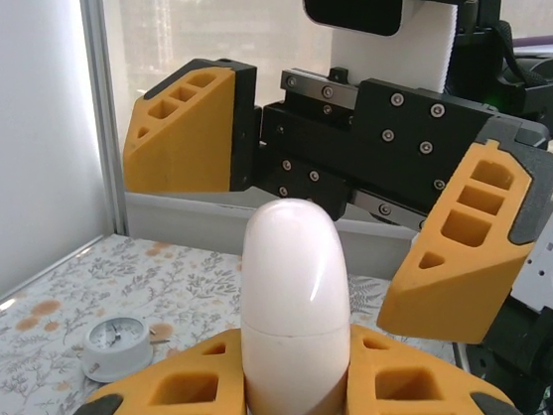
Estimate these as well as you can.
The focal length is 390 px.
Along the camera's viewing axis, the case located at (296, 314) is 6.3 cm out.
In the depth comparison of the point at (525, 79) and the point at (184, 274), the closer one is the point at (525, 79).
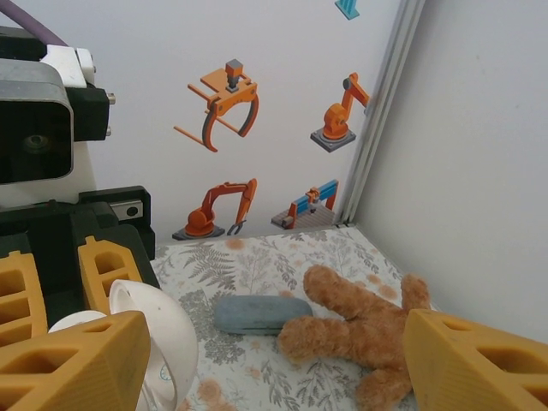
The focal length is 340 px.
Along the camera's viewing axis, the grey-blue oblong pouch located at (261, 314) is 53.0 cm out.
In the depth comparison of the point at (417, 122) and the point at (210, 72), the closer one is the point at (210, 72).
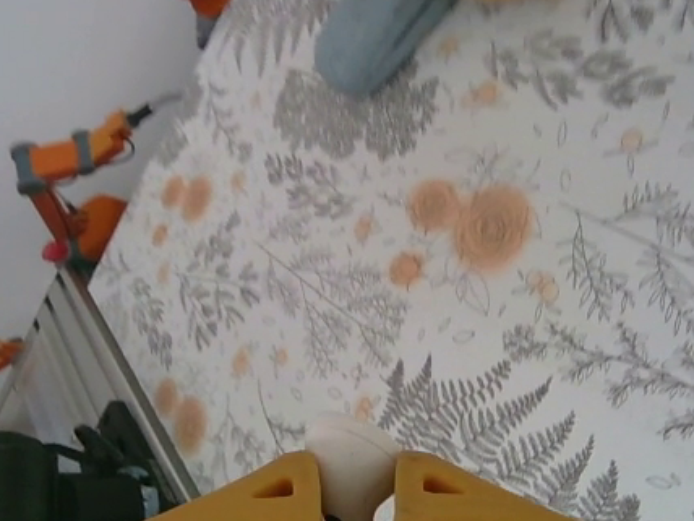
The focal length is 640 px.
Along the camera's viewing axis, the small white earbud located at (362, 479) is 8.9 cm out.
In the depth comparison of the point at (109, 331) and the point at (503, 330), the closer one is the point at (503, 330).
